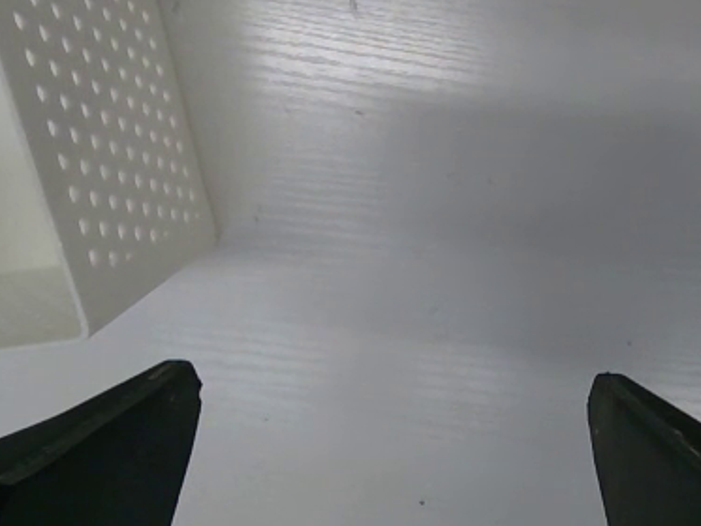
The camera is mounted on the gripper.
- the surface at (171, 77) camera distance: 28.0 cm
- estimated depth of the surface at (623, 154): 26.3 cm
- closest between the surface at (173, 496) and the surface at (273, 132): the surface at (173, 496)
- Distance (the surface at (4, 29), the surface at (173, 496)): 12.7 cm
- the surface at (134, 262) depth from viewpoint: 23.7 cm
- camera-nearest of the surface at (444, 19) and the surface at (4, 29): the surface at (4, 29)
